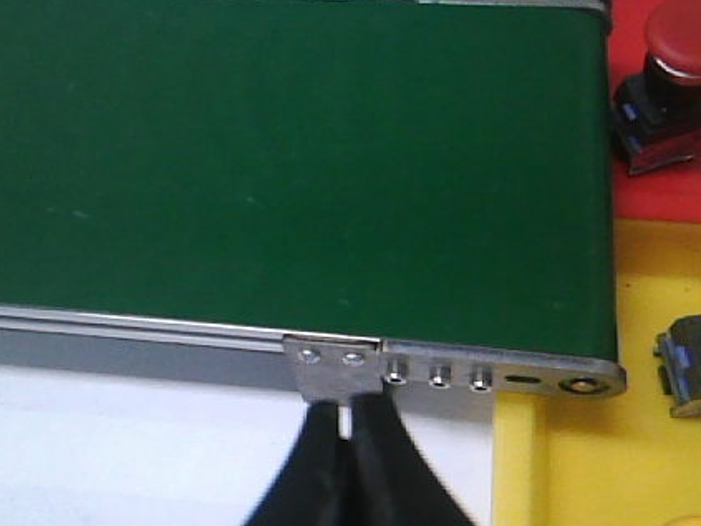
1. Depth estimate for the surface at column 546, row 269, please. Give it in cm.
28.3 centimeters
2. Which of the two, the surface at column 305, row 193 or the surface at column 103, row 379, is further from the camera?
the surface at column 103, row 379
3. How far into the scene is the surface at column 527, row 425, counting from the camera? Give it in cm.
30.1 centimeters
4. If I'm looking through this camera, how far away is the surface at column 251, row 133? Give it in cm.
31.6 centimeters
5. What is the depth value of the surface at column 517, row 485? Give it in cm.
29.2 centimeters
